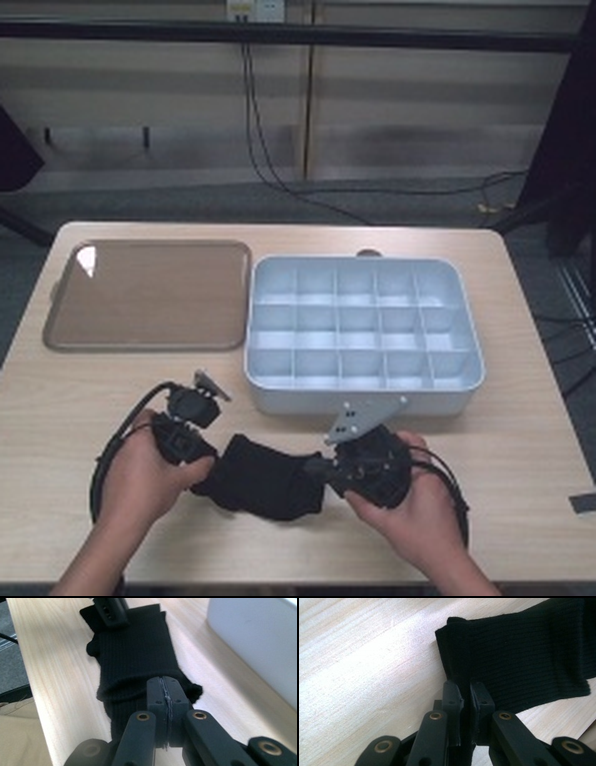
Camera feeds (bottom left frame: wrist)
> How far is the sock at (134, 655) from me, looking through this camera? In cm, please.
~16.3cm
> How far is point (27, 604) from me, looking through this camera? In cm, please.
~24.2cm
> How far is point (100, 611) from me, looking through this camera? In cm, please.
~15.5cm
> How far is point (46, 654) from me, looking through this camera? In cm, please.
~20.0cm
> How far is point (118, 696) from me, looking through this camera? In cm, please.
~14.6cm
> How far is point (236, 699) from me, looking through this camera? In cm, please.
~15.8cm
